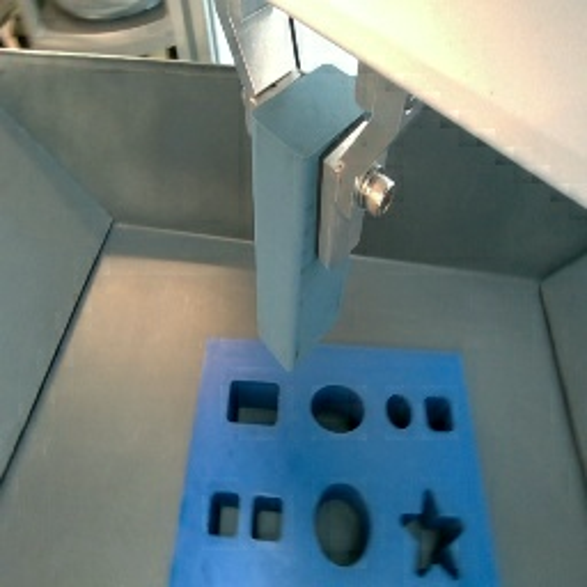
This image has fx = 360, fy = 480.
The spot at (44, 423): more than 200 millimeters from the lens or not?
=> yes
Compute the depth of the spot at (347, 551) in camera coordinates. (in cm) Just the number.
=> 29
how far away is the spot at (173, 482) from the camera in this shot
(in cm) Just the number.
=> 32
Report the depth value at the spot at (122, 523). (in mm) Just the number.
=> 305
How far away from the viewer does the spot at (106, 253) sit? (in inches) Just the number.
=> 17
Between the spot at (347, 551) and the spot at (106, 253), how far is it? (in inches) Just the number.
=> 14
